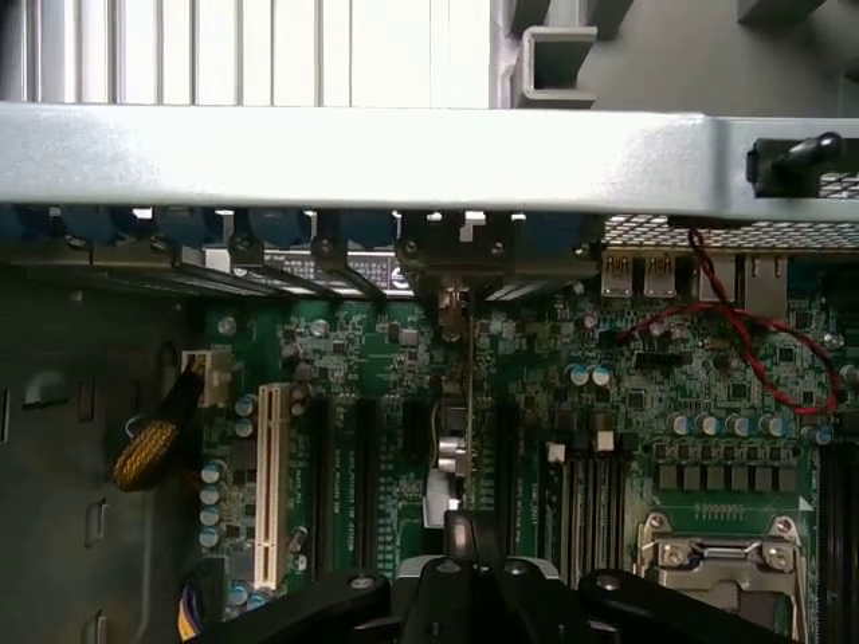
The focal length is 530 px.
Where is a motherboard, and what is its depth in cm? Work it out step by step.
Location: (642, 455)
Edges: (204, 443), (819, 467)
Span in pixels = √((819 − 204)² + (467 − 443)²) = 615 px
Real span ≈ 27.5 cm
Depth = focal length × real span / span in pixels = 530 × 27.5 / 615 = 23.7 cm
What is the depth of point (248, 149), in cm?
8.5
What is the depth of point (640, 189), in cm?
8.5
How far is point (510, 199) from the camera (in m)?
0.085
